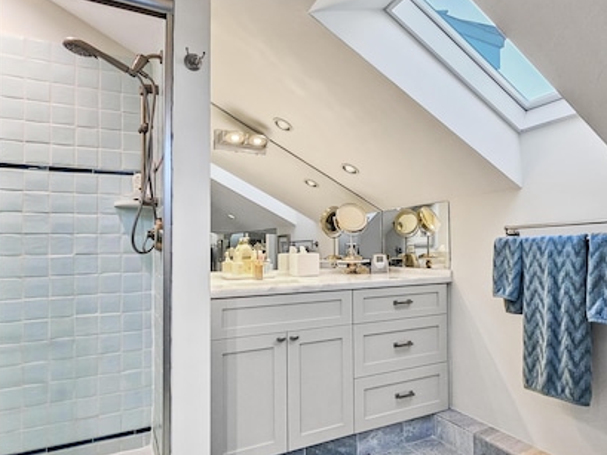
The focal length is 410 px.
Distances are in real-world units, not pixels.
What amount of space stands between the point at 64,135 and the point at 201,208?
114 cm

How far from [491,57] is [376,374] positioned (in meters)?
1.65

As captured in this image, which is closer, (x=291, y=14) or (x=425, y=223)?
(x=291, y=14)

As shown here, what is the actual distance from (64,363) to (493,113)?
8.12 ft

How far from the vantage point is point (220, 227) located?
249 centimetres

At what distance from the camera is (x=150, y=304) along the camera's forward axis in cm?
232

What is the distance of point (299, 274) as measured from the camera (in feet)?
8.12

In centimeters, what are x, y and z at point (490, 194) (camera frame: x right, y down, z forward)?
(102, -17, 217)

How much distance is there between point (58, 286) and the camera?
2.16m

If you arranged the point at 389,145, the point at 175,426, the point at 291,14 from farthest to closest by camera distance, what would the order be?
the point at 389,145 → the point at 291,14 → the point at 175,426

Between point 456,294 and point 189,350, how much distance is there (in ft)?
5.18

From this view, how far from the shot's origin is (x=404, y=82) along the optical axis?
5.93 ft

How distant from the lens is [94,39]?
2.37m

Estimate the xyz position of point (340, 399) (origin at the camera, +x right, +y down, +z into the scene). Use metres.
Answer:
(0.19, 0.88, 1.97)

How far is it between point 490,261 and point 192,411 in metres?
1.65

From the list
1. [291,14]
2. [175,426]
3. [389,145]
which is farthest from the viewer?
[389,145]

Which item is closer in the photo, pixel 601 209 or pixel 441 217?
pixel 601 209

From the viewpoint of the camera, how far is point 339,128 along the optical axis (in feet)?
7.45

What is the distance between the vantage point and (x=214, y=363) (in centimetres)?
174

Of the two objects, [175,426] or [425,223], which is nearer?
[175,426]

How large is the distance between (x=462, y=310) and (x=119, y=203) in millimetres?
1965

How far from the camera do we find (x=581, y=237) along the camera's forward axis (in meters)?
1.62

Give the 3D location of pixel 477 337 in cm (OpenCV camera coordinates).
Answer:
(99, 62, 217)
